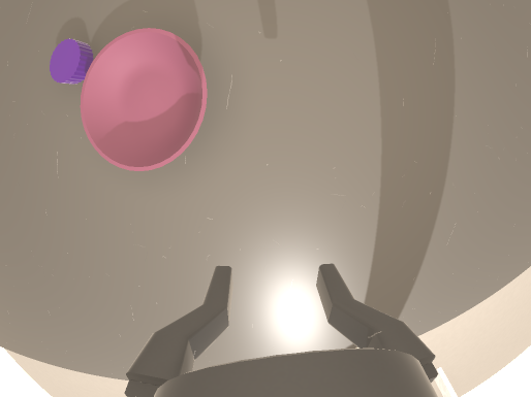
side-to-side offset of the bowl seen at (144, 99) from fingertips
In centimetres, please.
Left: 9.5 centimeters

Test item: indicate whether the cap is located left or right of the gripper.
Left

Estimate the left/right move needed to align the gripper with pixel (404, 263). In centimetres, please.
Right: 14.3 centimeters

